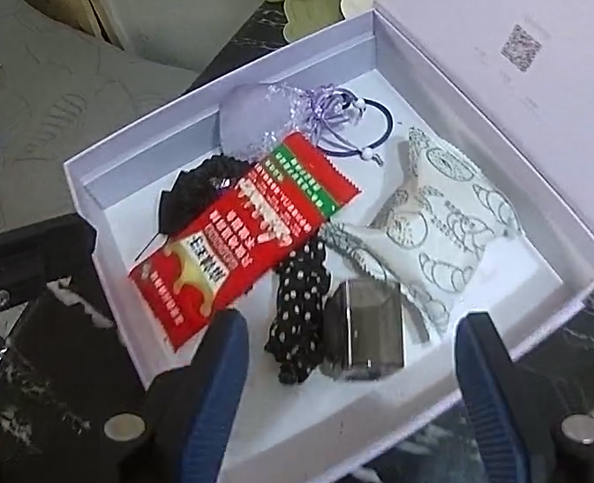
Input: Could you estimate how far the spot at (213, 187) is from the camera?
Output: 12.8 inches
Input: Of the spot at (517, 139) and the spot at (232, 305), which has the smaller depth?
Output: the spot at (517, 139)
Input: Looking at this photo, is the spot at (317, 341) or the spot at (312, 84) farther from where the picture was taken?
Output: the spot at (312, 84)
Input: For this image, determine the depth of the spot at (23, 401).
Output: 12.4 inches
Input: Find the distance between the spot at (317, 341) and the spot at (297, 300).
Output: 1.0 inches
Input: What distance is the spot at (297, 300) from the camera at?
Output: 11.6 inches
